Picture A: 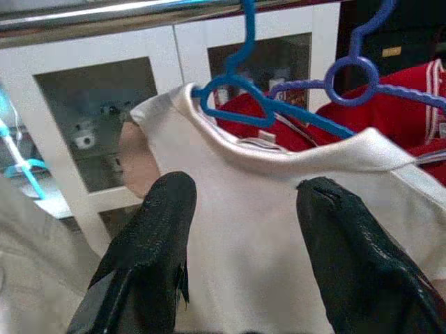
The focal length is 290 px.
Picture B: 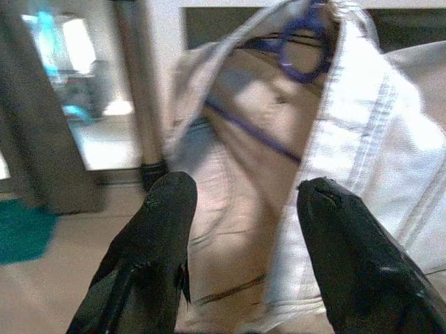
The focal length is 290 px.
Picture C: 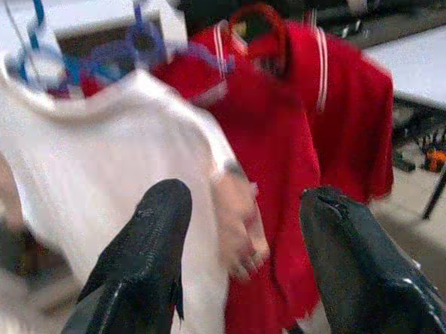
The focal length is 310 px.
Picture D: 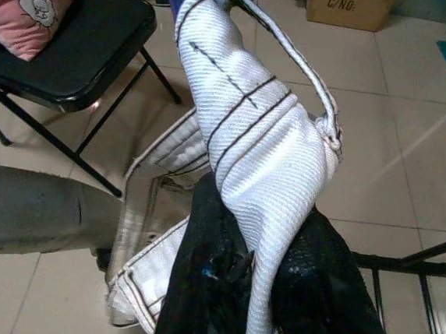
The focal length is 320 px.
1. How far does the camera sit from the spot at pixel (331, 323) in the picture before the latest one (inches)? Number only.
3.0
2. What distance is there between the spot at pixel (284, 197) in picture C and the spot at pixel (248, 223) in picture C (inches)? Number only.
3.4
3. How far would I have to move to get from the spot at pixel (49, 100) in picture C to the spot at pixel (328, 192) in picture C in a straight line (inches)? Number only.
11.8
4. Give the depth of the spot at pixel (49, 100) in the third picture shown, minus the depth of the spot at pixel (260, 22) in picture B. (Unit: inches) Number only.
4.6
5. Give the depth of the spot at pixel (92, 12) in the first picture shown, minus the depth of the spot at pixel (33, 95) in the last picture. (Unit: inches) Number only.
-20.3
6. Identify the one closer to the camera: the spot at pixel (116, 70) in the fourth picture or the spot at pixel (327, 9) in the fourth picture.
spot at pixel (116, 70) in the fourth picture
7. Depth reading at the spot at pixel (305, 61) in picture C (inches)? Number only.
14.9
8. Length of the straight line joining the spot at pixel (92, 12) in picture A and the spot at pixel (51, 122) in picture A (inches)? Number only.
21.6
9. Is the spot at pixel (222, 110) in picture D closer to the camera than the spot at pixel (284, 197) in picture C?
Yep.
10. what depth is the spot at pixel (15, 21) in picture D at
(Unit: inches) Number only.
26.1
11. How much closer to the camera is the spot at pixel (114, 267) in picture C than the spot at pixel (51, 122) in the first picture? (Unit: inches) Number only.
22.1
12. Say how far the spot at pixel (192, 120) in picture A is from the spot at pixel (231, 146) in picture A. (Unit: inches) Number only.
2.0
